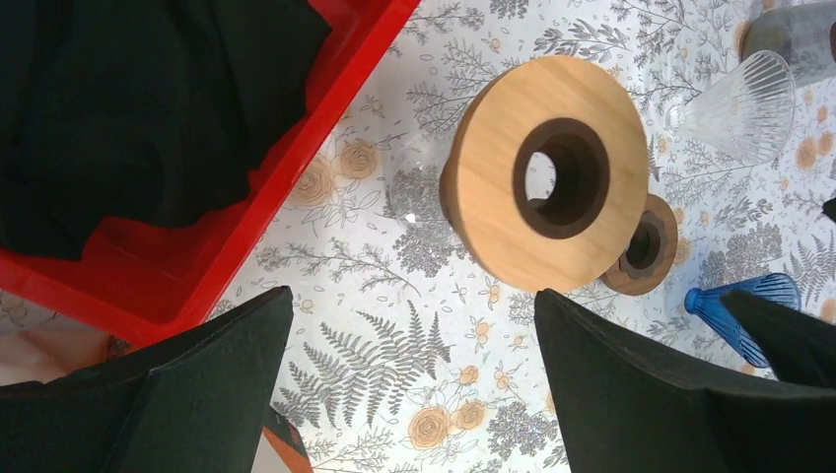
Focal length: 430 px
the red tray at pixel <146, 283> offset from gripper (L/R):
0.161 m to the left.
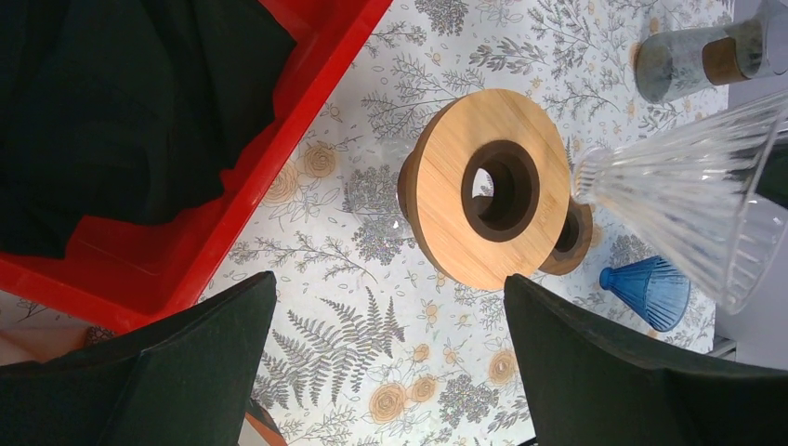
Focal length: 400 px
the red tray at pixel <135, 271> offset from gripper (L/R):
0.173 m to the left.
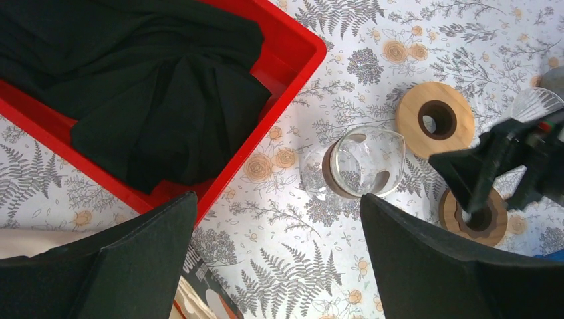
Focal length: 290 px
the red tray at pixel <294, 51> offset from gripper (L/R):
0.017 m to the right.
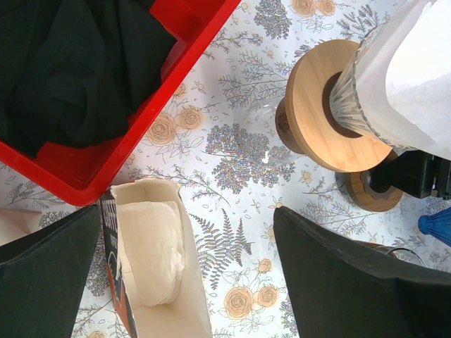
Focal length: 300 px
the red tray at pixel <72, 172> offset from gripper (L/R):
0.127 m to the left.
